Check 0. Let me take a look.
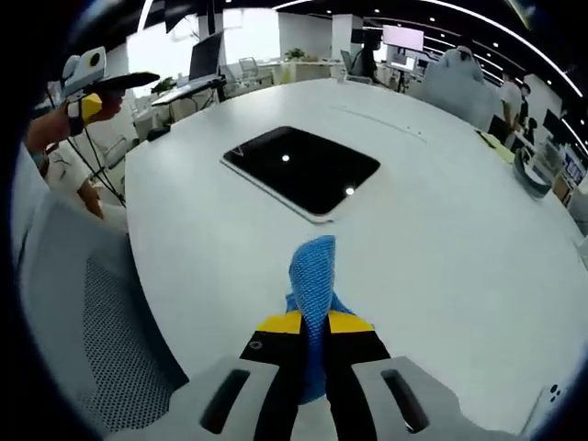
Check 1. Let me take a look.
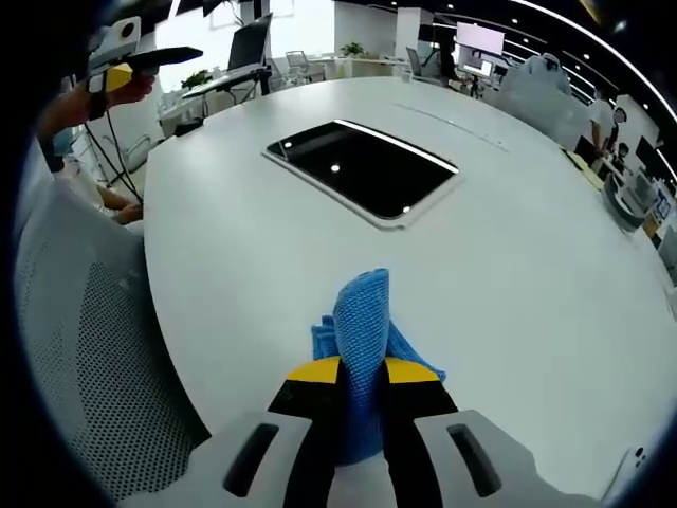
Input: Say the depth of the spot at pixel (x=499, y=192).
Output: 23.7 cm
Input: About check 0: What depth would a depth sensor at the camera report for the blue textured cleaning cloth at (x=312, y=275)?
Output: 10.9 cm
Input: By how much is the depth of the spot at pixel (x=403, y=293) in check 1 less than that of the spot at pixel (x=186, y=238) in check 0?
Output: 4.7 cm
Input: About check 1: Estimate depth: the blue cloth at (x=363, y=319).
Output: 10.7 cm
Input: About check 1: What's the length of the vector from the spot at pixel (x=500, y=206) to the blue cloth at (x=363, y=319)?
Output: 22.5 cm
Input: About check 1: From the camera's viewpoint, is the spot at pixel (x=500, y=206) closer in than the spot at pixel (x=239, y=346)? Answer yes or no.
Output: no
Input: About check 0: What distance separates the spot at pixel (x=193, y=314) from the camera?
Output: 14.5 cm
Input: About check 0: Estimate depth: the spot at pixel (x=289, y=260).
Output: 18.3 cm
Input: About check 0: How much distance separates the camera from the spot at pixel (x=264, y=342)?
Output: 7.0 cm
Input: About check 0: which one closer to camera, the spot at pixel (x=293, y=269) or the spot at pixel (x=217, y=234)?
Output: the spot at pixel (x=293, y=269)
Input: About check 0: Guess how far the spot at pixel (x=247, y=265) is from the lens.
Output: 18.0 cm
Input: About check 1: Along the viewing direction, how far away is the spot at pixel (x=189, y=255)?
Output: 17.3 cm
